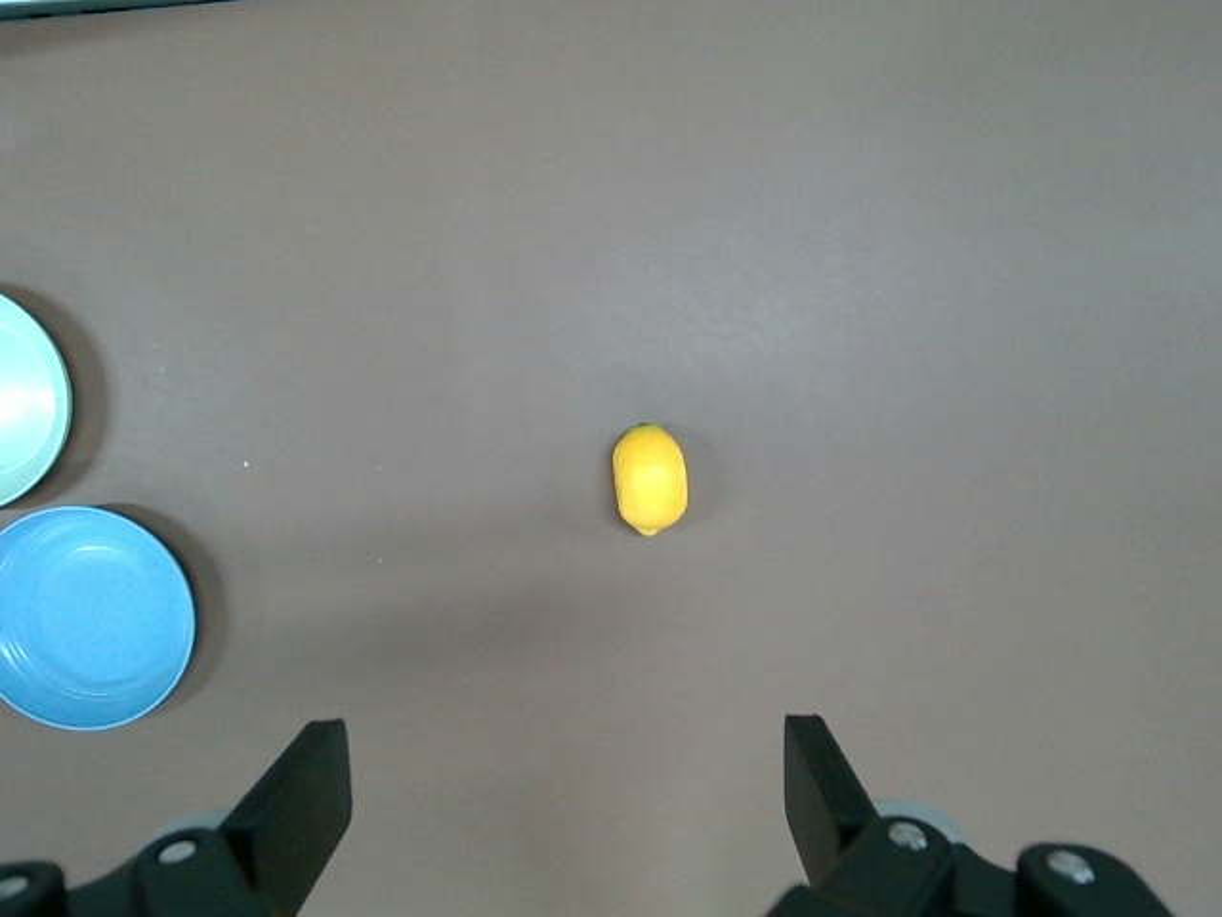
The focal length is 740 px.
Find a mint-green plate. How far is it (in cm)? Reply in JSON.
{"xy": [18, 402], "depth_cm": 63.5}
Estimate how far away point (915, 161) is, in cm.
61.6
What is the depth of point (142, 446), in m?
0.644
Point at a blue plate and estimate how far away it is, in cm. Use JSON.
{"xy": [86, 618], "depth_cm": 64.9}
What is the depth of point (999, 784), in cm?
66.2
